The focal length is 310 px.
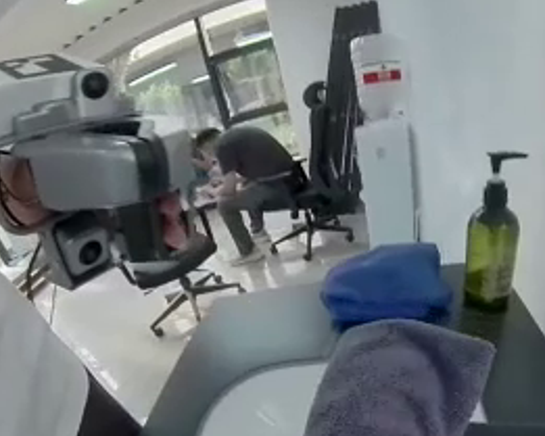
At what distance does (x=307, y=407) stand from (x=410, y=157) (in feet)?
5.319

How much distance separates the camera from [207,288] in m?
2.052

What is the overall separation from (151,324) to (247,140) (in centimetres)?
139.5

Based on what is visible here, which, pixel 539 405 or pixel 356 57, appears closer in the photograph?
pixel 539 405

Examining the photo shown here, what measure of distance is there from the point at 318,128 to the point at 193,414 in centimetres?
208.2

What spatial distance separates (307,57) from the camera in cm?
343.7

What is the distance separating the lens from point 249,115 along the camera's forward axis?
14.374 ft

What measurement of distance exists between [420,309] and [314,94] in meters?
1.995

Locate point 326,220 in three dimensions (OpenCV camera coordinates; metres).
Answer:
(0.412, 0.006, 2.486)

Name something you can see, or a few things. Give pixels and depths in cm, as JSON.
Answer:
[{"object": "cloth", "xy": [389, 393], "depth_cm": 8.8}]

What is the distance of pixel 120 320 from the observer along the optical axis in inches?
92.08

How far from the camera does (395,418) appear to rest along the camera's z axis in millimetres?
82

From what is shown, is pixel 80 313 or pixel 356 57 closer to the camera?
pixel 356 57

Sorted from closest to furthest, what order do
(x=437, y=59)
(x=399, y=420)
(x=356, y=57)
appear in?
(x=399, y=420)
(x=437, y=59)
(x=356, y=57)

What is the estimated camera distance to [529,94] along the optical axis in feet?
1.399

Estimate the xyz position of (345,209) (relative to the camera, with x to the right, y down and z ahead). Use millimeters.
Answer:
(525, -76, 2341)

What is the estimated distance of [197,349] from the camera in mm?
435

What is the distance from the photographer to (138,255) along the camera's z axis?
0.722 feet
